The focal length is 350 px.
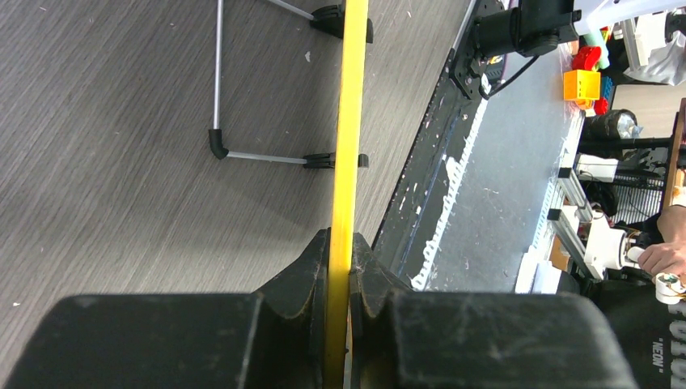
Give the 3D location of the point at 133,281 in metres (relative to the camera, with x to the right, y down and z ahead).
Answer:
(-0.161, 0.066, 0.268)

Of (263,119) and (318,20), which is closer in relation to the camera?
(263,119)

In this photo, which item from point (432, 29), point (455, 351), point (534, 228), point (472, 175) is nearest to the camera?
point (455, 351)

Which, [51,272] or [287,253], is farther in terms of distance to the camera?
[287,253]

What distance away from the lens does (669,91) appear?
321.4 cm

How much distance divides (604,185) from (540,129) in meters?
3.365

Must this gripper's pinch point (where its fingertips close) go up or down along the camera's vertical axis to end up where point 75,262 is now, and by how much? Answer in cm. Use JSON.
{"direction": "down", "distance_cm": 2.8}

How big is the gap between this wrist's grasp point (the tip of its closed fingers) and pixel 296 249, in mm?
224

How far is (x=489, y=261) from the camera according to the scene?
2.128 ft

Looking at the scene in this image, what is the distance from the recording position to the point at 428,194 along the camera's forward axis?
506mm

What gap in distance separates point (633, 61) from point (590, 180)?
252.2 centimetres

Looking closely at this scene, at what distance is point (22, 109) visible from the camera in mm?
220

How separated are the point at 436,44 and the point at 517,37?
0.119m

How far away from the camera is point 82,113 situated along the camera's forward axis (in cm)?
24.0

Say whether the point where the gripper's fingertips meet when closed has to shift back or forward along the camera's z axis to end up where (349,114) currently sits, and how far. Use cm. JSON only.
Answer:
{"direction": "back", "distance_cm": 5.0}

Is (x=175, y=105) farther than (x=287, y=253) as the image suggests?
No

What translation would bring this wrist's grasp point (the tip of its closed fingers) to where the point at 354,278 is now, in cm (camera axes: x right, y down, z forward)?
(0.6, 0.4, -5.5)

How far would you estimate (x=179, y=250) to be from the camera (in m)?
0.289

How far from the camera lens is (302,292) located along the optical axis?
8.2cm

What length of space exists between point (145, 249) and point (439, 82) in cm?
43.4

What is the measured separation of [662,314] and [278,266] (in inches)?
40.65

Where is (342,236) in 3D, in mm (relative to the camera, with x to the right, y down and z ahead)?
(0, 12, 104)

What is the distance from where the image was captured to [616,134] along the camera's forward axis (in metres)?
2.857

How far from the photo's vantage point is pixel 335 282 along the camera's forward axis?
0.327 feet

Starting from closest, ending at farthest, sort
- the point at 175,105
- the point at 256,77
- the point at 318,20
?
the point at 175,105, the point at 256,77, the point at 318,20

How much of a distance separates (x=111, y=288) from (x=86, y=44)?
17.5cm

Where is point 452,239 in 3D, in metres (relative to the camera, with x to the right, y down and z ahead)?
(0.175, 0.068, 0.558)
